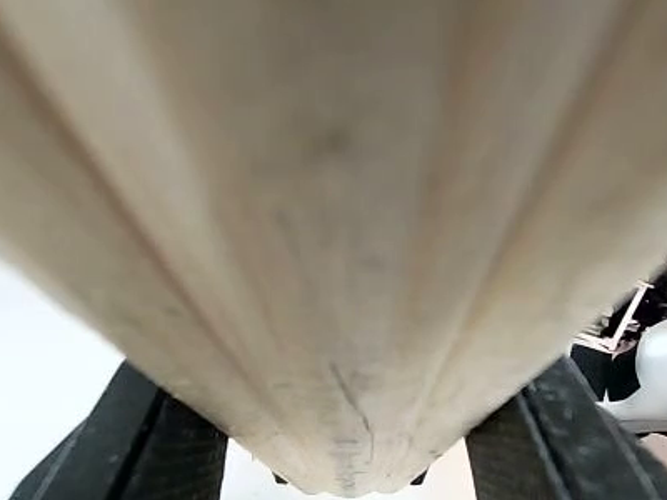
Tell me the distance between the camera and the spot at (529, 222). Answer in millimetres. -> 46 mm
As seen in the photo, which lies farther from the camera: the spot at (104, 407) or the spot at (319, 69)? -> the spot at (104, 407)
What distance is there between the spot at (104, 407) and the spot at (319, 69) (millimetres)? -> 51 mm
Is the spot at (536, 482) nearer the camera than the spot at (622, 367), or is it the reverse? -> the spot at (536, 482)
